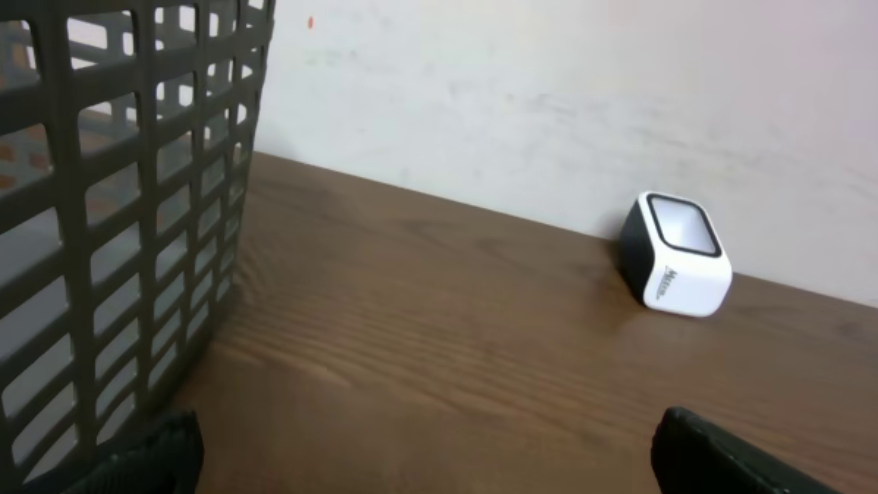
fingertip-to-grey basket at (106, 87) lateral offset: 86 mm left
the grey basket vertical offset from gripper line, end-effector frame: 59 mm up
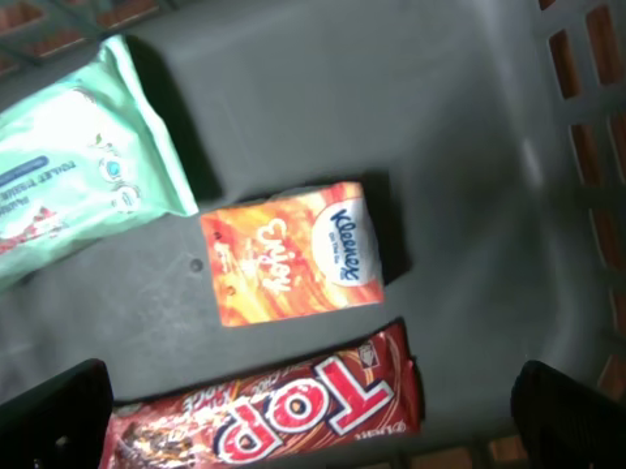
fingertip-to-pale green packet at (60, 175) lateral offset: 113 mm left
the pale green packet at (60, 175) vertical offset from gripper line, end-effector frame: 12 mm up
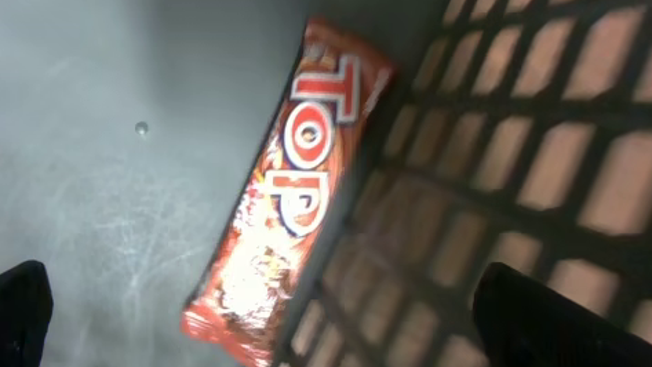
fingertip-to-red-brown bar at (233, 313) lateral offset: 13 mm left
the red-brown bar vertical offset from gripper line, end-effector frame: 115 mm down
